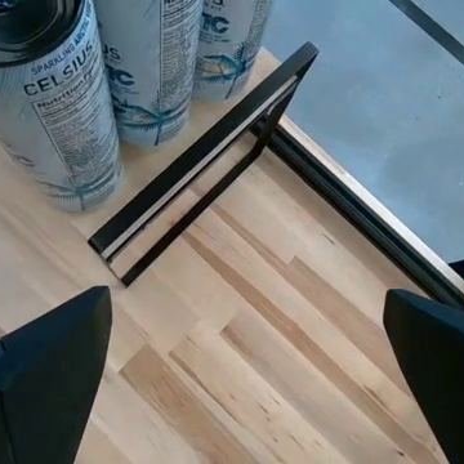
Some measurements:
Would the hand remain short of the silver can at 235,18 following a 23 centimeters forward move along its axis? No.
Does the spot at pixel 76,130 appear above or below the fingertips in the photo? Above.
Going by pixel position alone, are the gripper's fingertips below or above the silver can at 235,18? Below.
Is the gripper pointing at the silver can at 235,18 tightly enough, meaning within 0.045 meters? No.
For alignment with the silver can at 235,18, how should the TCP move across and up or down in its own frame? Left by 0.3 centimeters, up by 8.4 centimeters.
